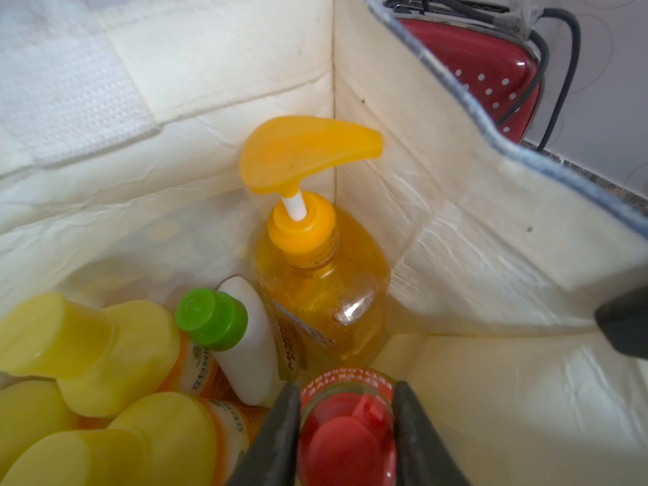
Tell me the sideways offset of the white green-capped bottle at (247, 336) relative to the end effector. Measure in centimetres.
left by 6.0 centimetres
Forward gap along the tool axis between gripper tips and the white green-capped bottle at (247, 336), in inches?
about 2.4 inches
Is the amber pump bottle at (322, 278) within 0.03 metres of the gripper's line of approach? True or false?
true
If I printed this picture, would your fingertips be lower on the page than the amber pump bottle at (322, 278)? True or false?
true
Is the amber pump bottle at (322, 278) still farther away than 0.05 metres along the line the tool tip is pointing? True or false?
true
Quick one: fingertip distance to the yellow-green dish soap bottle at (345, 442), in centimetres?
about 1.9 centimetres
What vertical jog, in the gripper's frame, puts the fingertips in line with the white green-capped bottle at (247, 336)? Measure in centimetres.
down by 3.5 centimetres
